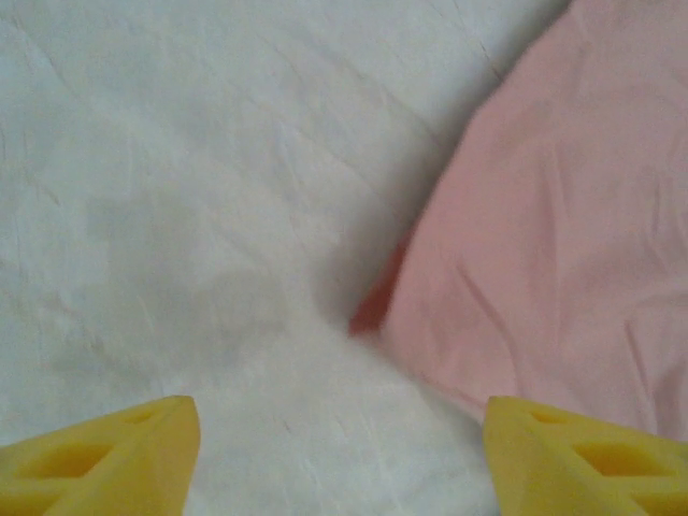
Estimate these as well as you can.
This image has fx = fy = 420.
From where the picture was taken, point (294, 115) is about 16.0 centimeters away.
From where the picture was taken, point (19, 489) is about 5.8 centimeters away.
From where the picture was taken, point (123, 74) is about 13.7 centimeters away.
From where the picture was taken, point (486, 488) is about 21.5 centimeters away.
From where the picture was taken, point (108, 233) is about 13.8 centimeters away.
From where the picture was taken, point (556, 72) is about 21.3 centimeters away.
